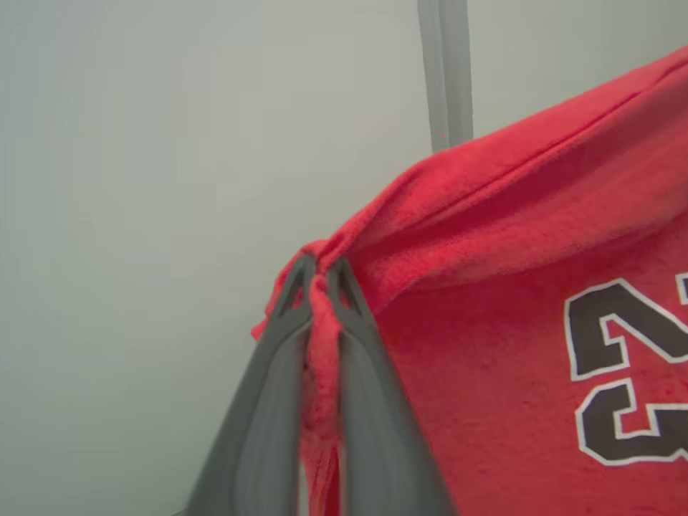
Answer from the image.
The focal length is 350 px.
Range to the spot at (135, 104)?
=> 251 millimeters
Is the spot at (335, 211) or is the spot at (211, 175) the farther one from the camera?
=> The spot at (335, 211)
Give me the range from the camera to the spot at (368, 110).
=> 357 millimeters
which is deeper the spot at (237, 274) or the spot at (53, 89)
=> The spot at (237, 274)
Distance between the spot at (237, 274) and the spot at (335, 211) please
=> 129 millimeters
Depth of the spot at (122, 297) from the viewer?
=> 321 millimeters
